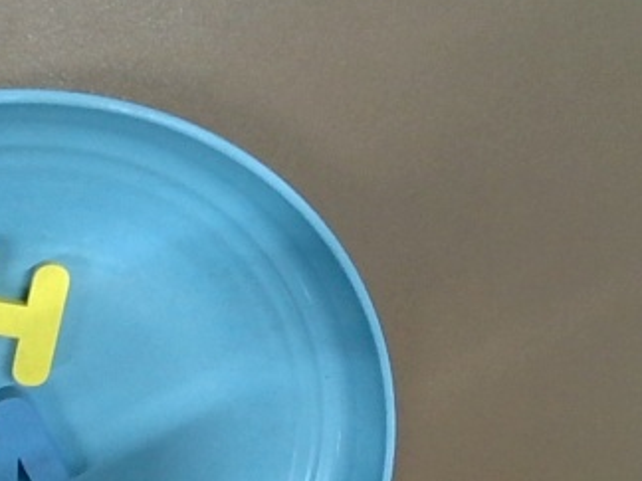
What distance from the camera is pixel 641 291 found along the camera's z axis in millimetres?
286

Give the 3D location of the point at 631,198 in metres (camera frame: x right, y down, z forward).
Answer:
(0.106, -0.014, 0.276)

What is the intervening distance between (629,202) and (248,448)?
15.6 centimetres

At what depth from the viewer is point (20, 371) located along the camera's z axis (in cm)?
18.6

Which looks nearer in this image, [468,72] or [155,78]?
[155,78]

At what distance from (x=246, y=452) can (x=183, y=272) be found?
0.058 meters

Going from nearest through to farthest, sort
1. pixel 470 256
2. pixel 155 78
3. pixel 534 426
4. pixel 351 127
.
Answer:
pixel 155 78
pixel 351 127
pixel 470 256
pixel 534 426

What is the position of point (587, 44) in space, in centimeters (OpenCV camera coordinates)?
(8.5, -6.3, 25.7)

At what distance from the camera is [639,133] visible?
0.273 m

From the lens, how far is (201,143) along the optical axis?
0.599 ft

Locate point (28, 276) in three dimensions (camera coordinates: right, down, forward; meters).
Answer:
(-0.075, 0.009, 0.189)

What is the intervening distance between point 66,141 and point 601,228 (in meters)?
0.183

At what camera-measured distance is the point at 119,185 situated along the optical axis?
19.1cm

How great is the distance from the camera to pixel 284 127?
216 mm

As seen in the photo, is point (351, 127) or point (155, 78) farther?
point (351, 127)

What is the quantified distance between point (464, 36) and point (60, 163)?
127mm

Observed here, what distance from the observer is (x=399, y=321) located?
0.244 meters

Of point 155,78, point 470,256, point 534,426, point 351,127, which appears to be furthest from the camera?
point 534,426

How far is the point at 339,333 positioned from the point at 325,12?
9.0cm

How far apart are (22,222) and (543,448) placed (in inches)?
7.70

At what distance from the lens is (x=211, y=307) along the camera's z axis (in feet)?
0.691

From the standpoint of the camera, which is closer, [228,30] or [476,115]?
[228,30]

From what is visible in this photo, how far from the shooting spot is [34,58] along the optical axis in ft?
0.605
